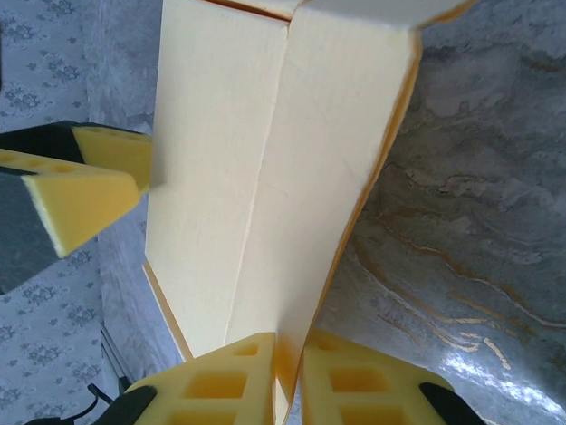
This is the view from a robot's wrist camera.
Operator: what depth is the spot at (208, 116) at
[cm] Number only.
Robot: 12
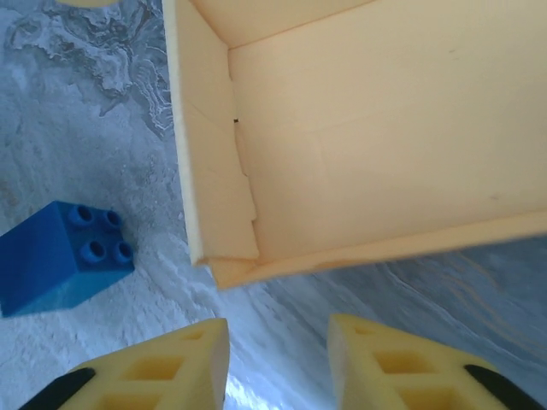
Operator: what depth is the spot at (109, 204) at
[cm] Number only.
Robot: 16
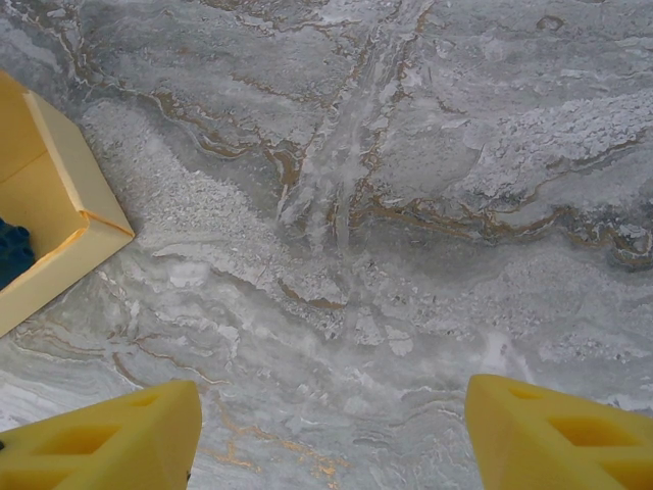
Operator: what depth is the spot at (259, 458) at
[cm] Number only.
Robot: 20
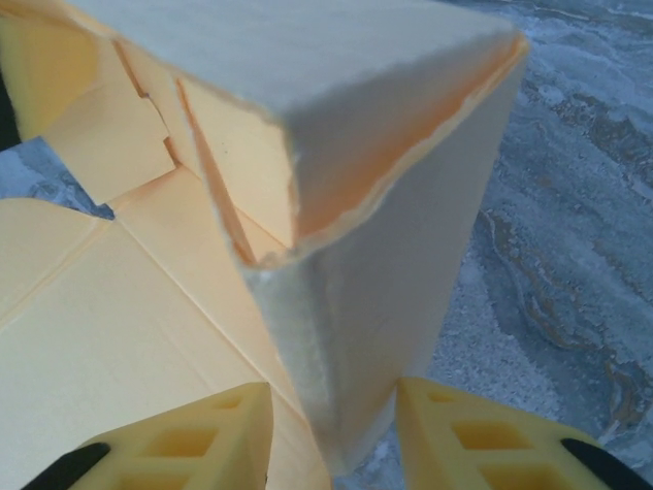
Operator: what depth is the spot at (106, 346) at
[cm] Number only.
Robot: 17
